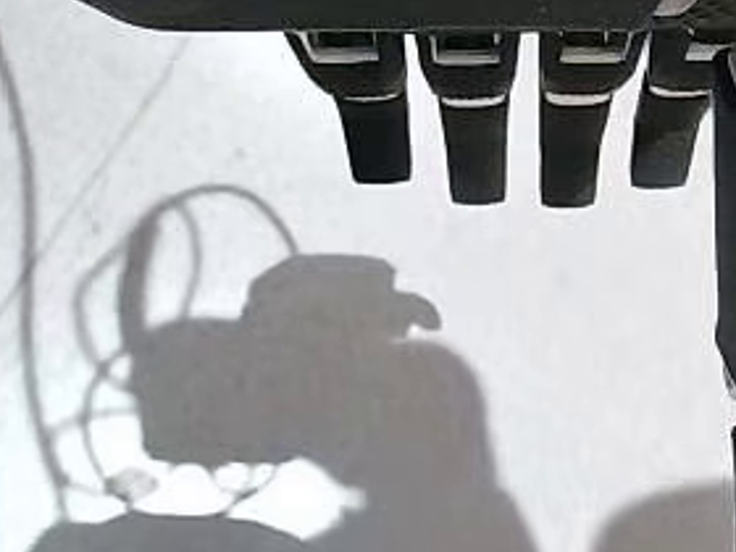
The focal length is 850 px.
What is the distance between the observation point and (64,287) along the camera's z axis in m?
0.55

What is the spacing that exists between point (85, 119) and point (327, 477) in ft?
0.87

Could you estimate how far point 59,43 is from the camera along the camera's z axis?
0.57 meters

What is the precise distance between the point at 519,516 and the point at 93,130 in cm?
36.3

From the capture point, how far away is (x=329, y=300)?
1.854ft

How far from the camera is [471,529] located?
55.5 cm

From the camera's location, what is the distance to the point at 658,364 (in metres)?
0.59

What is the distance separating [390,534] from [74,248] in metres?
0.26

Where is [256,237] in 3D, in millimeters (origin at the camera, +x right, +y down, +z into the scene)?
(-68, -24, 565)

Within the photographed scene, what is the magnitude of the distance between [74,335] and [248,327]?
0.317ft

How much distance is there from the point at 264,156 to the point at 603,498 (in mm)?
321

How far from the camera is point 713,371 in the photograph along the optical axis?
1.934ft

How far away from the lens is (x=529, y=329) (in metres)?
0.58

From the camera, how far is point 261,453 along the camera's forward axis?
547 millimetres

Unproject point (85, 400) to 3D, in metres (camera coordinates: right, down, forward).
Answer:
(-0.160, 0.073, 0.542)

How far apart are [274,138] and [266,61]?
0.05 m

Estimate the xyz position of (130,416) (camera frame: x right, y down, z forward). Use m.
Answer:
(-0.136, 0.083, 0.543)

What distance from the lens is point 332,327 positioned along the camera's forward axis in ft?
1.85
